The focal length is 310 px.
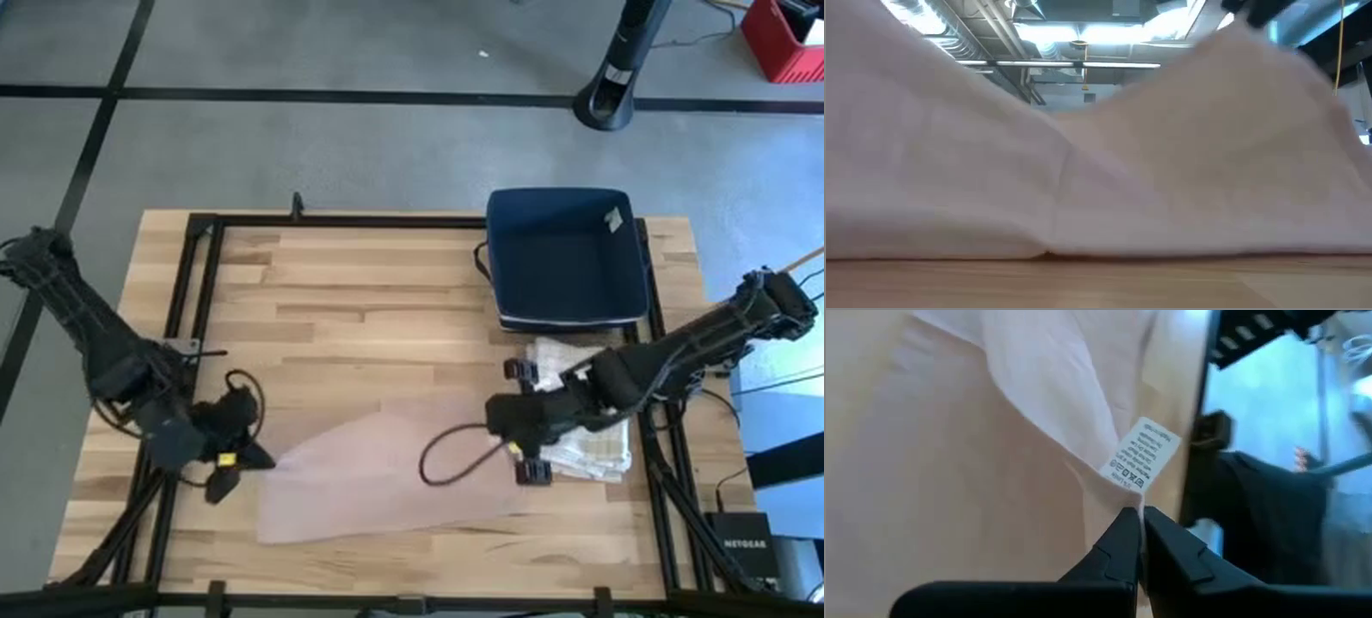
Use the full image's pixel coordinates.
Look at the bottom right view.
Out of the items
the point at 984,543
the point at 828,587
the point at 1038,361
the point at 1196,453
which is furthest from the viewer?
the point at 1196,453

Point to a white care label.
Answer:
(1141,453)

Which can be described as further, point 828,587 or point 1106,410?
point 1106,410

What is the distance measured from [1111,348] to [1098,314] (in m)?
0.049

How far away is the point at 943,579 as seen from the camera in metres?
0.231

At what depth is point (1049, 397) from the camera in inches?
12.46

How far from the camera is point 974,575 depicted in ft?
0.794

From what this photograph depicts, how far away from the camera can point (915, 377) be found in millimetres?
256

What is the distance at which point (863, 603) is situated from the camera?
203 mm

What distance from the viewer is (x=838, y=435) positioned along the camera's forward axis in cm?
22.0

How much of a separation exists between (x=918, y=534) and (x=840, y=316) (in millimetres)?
180

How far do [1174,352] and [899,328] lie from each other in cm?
34.2

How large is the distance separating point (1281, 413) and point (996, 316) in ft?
7.014

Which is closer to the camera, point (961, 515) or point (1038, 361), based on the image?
point (961, 515)

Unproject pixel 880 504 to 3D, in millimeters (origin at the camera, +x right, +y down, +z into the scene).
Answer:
(-159, 29, 222)

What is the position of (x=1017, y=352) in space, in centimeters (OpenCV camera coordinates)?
(-8.3, -11.3, 31.2)

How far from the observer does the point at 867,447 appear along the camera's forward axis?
227 mm

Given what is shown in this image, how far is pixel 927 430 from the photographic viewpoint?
0.823 feet
